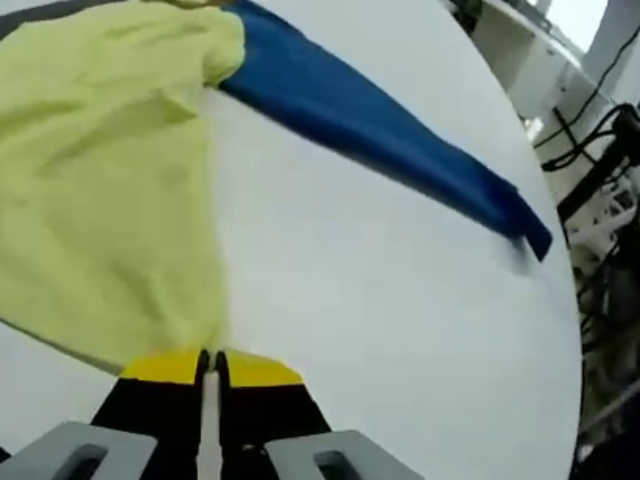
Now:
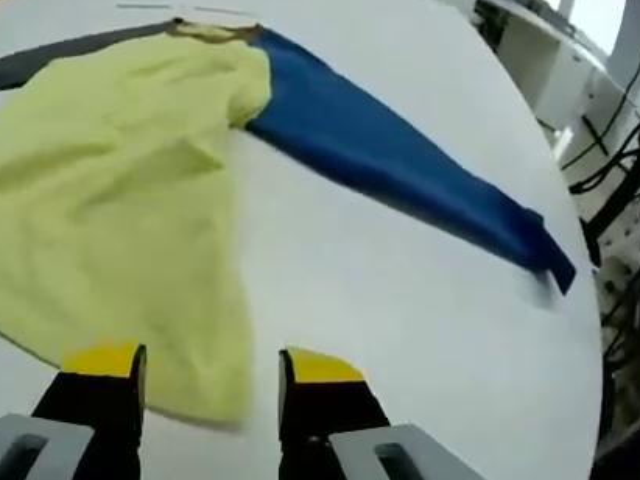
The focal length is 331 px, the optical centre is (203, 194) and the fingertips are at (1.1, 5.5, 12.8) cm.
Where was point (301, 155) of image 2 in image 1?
[277, 114]
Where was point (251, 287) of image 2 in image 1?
[226, 241]
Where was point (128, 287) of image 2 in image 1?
[98, 243]
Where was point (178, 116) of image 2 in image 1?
[150, 75]
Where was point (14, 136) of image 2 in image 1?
out of view
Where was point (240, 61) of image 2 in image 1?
[213, 24]
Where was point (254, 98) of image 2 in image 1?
[228, 59]
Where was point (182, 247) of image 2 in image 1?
[155, 199]
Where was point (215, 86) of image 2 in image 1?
[188, 47]
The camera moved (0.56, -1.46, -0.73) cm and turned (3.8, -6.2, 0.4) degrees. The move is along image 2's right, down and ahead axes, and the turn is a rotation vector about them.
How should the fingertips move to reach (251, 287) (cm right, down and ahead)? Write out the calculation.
Match in image 1: (226, 241)
Lens distortion: too large to triangulate
Estimated depth ≈ 17.2 cm
Right of the camera ≈ 2.6 cm
Down from the camera ≈ 5.0 cm
Offset = (right, down, depth) - fingertips = (2.6, 5.0, 17.2) - (1.1, 5.5, 12.8) = (1.5, -0.5, 4.4) cm
Between the fingers? no
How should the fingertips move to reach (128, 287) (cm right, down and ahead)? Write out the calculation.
Match in image 1: (98, 243)
Lens distortion: too large to triangulate
Estimated depth ≈ 17.4 cm
Right of the camera ≈ -4.2 cm
Down from the camera ≈ 5.1 cm
Offset = (right, down, depth) - fingertips = (-4.2, 5.1, 17.4) - (1.1, 5.5, 12.8) = (-5.3, -0.4, 4.6) cm
Between the fingers? no
